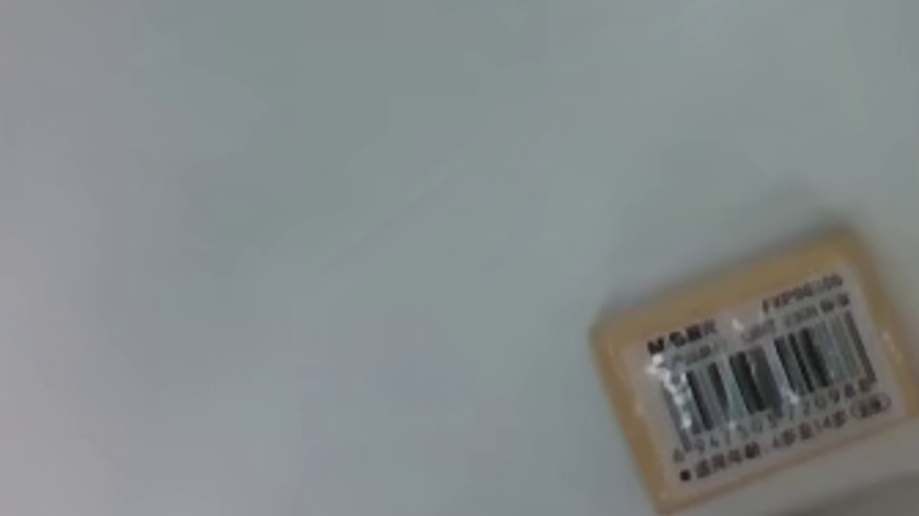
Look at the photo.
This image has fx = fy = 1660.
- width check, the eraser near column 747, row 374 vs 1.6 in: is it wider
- no
